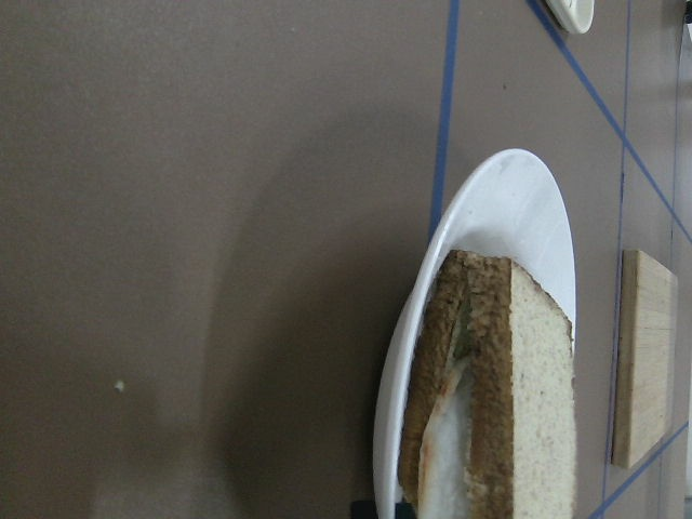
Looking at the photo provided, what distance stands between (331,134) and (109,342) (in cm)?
10.4

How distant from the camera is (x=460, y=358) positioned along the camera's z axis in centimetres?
17.3

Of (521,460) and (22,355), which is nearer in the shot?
(22,355)

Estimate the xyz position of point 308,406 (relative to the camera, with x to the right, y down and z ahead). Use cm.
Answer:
(-1.3, 5.1, 17.8)

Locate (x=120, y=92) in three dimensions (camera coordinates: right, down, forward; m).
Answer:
(-0.056, -0.042, 0.124)

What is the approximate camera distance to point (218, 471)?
5.87 inches

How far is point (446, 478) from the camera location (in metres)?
0.161

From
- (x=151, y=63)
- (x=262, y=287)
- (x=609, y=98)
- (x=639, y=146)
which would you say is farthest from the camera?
(x=639, y=146)

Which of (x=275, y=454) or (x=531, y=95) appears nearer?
(x=275, y=454)

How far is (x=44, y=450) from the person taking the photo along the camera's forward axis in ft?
0.368

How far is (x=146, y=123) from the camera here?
0.129 m

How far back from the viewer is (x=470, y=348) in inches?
6.80

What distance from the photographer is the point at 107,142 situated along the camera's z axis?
0.122m

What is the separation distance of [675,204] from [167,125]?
97.4 centimetres

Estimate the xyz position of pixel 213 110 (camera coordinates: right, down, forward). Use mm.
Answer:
(-38, -44, 145)

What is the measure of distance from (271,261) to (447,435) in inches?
3.19

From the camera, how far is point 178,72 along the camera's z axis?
136 mm

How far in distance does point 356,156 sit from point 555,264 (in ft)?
0.453

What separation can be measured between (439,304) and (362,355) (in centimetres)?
4.0

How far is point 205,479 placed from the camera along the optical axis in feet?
0.477

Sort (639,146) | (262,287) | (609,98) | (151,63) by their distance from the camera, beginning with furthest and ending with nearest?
(639,146) > (609,98) > (262,287) > (151,63)

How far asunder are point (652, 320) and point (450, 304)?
1.891ft

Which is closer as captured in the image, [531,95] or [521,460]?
[521,460]
